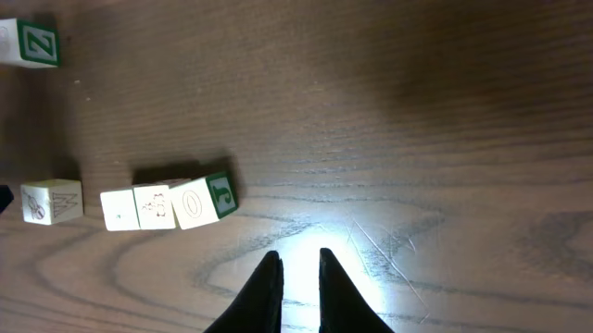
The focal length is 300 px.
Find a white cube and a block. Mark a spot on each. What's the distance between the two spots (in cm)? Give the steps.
White cube: at (30, 42), depth ≈ 22.9 cm
Block: at (52, 197), depth ≈ 23.8 cm
Gap across the image ≈ 12.1 cm
Depth gap = 23.8 − 22.9 = 0.9 cm
Distance = √(gap across the image² + depth gap²) = √(12.1² + 0.9²) = 12.1 cm
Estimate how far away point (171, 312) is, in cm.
25.2
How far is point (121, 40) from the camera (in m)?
0.232
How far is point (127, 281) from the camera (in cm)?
26.1
